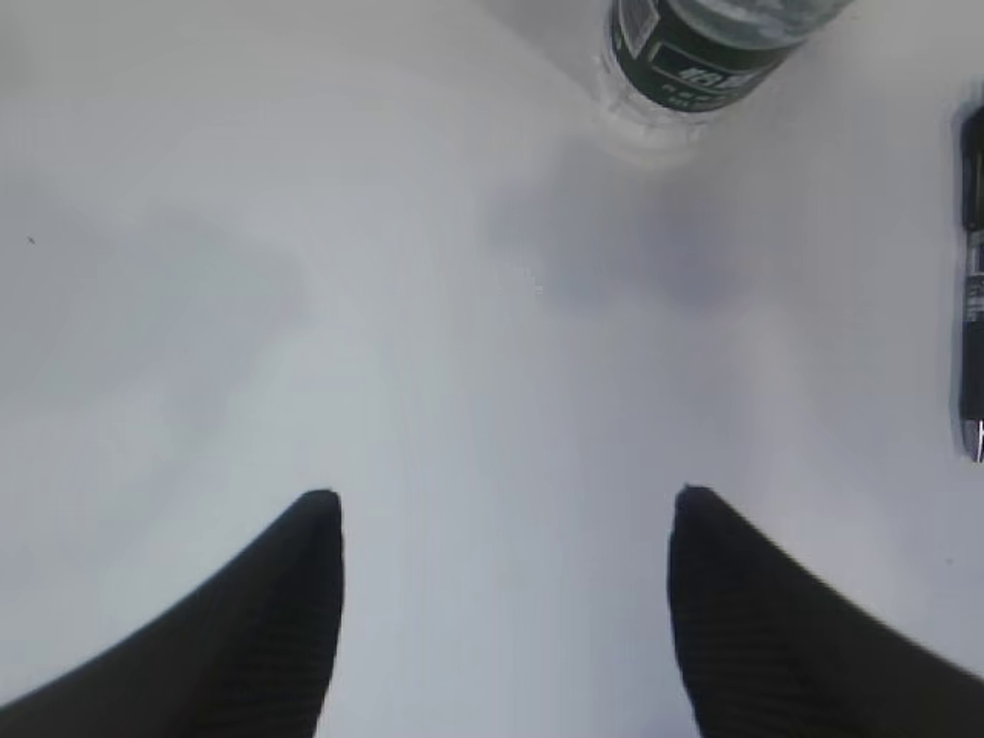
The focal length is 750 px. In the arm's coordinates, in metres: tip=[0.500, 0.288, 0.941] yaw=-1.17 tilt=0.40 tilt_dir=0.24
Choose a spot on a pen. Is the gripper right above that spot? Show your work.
Pen: at (972, 142)
Where the gripper would land: (470, 442)
Error right in the picture ≈ 0.184 m
Error up in the picture ≈ 0.113 m
Picture right, in the arm's axes = (cos(yaw), sin(yaw)) = (cos(-1.17), sin(-1.17)) = (0.390, -0.921)
Picture up, in the arm's axes = (-sin(yaw), cos(yaw)) = (0.921, 0.390)
Move = error right * picture right + error up * picture up = 0.184 * (0.390, -0.921) + 0.113 * (0.921, 0.390) = (0.176, -0.125) m
Goal = tip + move = (0.500, 0.288) + (0.176, -0.125) = (0.676, 0.163) m
Length of the move = sqrt(0.176^2 + (-0.125)^2) = 0.216 m
Lined up (within 0.02 m)? 0.216 >= 0.02, so no
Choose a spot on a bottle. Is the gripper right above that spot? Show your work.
Bottle: at (681, 60)
Where the gripper would land: (470, 442)
Error right in the picture ≈ 0.057 m
Error up in the picture ≈ 0.116 m
Picture right, in the arm's axes = (cos(yaw), sin(yaw)) = (cos(-1.17), sin(-1.17)) = (0.390, -0.921)
Picture up, in the arm's axes = (-sin(yaw), cos(yaw)) = (0.921, 0.390)
Move = error right * picture right + error up * picture up = 0.057 * (0.390, -0.921) + 0.116 * (0.921, 0.390) = (0.129, -0.007) m
Goal = tip + move = (0.500, 0.288) + (0.129, -0.007) = (0.629, 0.281) m
Length of the move = sqrt(0.129^2 + (-0.007)^2) = 0.129 m
Lined up (within 0.02 m)? 0.129 >= 0.02, so no
